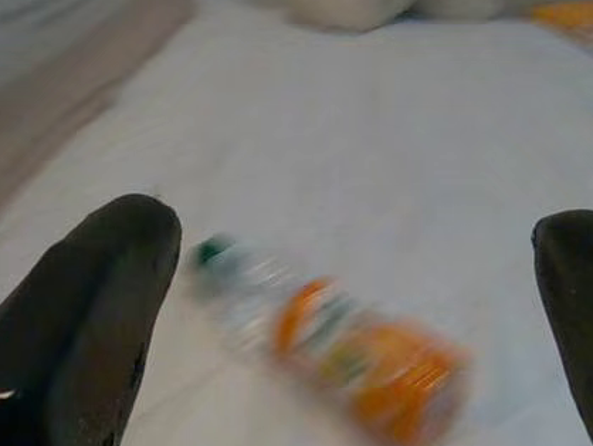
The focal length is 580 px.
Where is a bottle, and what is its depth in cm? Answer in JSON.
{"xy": [393, 374], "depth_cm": 29.5}
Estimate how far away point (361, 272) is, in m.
0.422
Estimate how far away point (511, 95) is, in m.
0.800
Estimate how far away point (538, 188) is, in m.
0.562
